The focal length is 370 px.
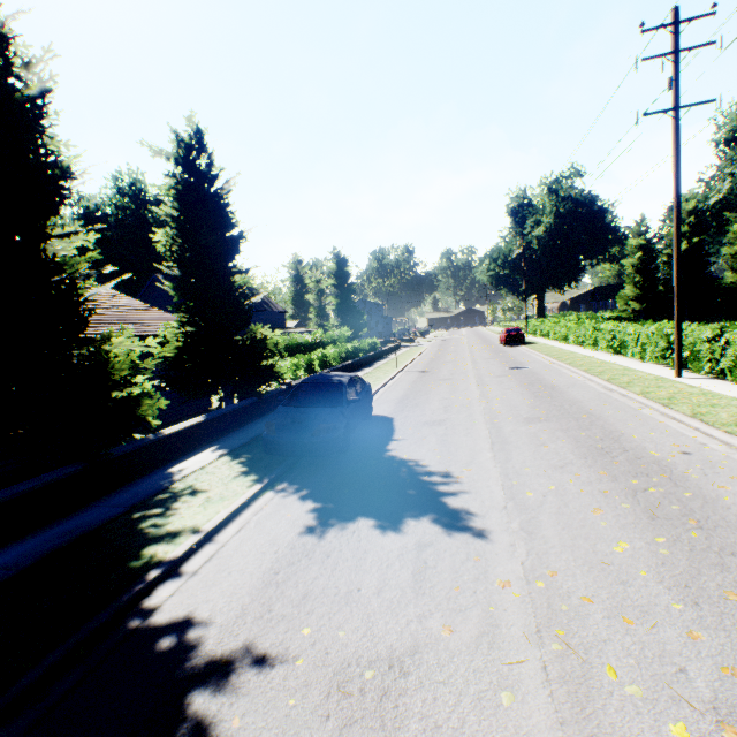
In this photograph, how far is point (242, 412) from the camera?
1251 cm

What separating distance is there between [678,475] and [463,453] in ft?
11.9

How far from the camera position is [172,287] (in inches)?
496

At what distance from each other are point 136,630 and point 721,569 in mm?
6230

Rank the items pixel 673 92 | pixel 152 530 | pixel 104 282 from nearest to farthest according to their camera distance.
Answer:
pixel 152 530, pixel 673 92, pixel 104 282

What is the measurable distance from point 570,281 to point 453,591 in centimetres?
6443

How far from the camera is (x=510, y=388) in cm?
1452

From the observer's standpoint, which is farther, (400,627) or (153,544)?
(153,544)

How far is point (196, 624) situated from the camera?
3885mm

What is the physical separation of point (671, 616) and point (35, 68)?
13.2 m

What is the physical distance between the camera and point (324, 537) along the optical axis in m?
5.29

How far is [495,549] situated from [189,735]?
3.50 m

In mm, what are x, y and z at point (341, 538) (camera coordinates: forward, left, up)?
(5219, 383, -2406)

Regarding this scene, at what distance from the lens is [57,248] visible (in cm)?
912

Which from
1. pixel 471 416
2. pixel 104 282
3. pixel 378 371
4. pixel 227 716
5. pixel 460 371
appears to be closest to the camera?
pixel 227 716

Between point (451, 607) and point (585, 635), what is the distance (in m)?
1.18

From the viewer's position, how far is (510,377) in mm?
17172

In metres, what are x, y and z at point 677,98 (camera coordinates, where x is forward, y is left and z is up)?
(11.99, -10.06, 8.79)

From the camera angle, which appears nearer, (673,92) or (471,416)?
(471,416)

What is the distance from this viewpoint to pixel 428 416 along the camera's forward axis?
11.5 meters

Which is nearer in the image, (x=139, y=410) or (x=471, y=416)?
(x=139, y=410)

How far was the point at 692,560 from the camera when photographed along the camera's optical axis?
13.4 feet

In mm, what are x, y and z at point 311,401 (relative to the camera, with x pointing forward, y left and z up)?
(9359, 1448, -834)
